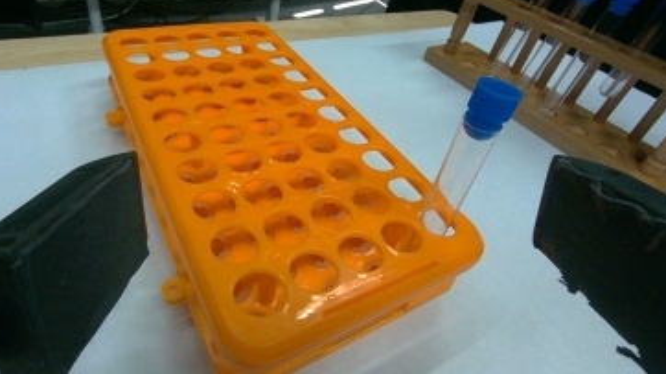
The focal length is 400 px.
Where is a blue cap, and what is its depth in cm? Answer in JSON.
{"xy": [495, 100], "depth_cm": 13.8}
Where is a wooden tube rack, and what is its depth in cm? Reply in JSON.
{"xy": [578, 129], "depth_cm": 34.5}
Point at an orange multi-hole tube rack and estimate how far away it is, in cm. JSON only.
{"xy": [286, 192], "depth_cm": 18.2}
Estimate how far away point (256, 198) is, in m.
0.183
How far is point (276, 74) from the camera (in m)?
0.265
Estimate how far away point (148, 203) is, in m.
0.228
